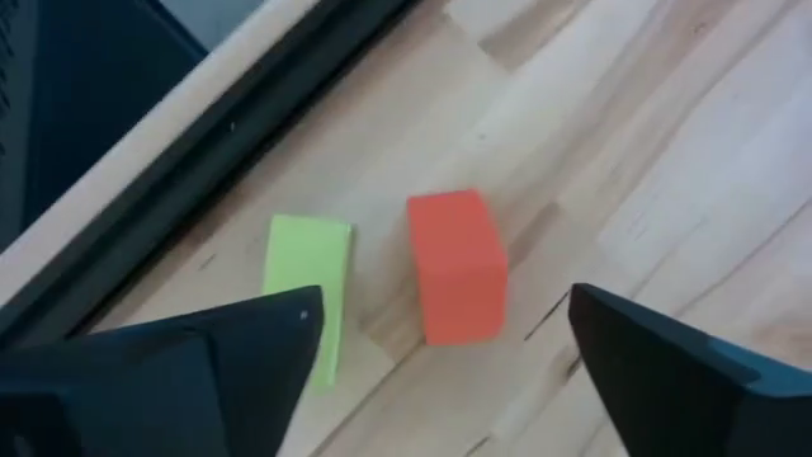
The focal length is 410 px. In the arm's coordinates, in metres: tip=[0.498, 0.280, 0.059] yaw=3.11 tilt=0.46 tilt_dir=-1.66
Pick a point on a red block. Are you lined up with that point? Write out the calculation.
Red block: pixel (458, 265)
Going straight down, the gripper lands at: (436, 299)
Offset right in the picture ≈ 0.007 m
Offset up in the picture ≈ 0.011 m
Picture right, in the arm's axes = (cos(yaw), sin(yaw)) = (cos(3.11), sin(3.11)) = (-1.000, 0.032)
Picture up, in the arm's axes = (-sin(yaw), cos(yaw)) = (-0.032, -1.000)
Move = offset right × picture right + offset up × picture up = 0.007 × (-1.000, 0.032) + 0.011 × (-0.032, -1.000) = (-0.007, -0.011) m
Target = tip + move = (0.498, 0.280) + (-0.007, -0.011) = (0.491, 0.269) m
Length of the move = √((-0.007)² + (-0.011)²) = 0.013 m
Lined up (within 0.02 m)? 0.013 < 0.02, so yes
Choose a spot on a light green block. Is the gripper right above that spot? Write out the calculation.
Light green block: pixel (308, 257)
Going straight down, the gripper lands at: (436, 299)
Offset right in the picture ≈ -0.045 m
Offset up in the picture ≈ 0.015 m
Picture right, in the arm's axes = (cos(yaw), sin(yaw)) = (cos(3.11), sin(3.11)) = (-1.000, 0.032)
Picture up, in the arm's axes = (-sin(yaw), cos(yaw)) = (-0.032, -1.000)
Move = offset right × picture right + offset up × picture up = -0.045 × (-1.000, 0.032) + 0.015 × (-0.032, -1.000) = (0.045, -0.016) m
Target = tip + move = (0.498, 0.280) + (0.045, -0.016) = (0.543, 0.264) m
Length of the move = √(0.045² + (-0.016)²) = 0.048 m
Lined up (within 0.02 m)? 0.048 ≥ 0.02, so no
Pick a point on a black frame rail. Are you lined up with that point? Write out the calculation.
Black frame rail: pixel (254, 127)
Going straight down, the gripper lands at: (436, 299)
Offset right in the picture ≈ -0.066 m
Offset up in the picture ≈ 0.062 m
Picture right, in the arm's axes = (cos(yaw), sin(yaw)) = (cos(3.11), sin(3.11)) = (-1.000, 0.032)
Picture up, in the arm's axes = (-sin(yaw), cos(yaw)) = (-0.032, -1.000)
Move = offset right × picture right + offset up × picture up = -0.066 × (-1.000, 0.032) + 0.062 × (-0.032, -1.000) = (0.064, -0.064) m
Target = tip + move = (0.498, 0.280) + (0.064, -0.064) = (0.562, 0.216) m
Length of the move = √(0.064² + (-0.064)²) = 0.091 m
Lined up (within 0.02 m)? 0.091 ≥ 0.02, so no
